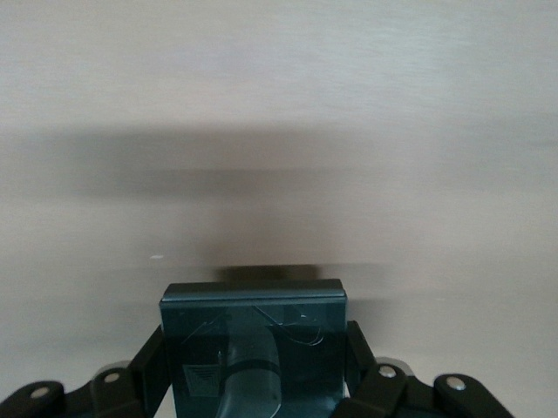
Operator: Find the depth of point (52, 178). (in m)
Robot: 0.147m.
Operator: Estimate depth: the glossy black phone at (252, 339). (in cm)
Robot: 13.4cm.
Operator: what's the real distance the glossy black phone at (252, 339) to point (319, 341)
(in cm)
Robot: 2.7cm.
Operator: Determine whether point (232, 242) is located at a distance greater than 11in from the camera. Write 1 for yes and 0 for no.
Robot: 0
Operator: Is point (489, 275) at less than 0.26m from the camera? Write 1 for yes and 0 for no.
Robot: 1
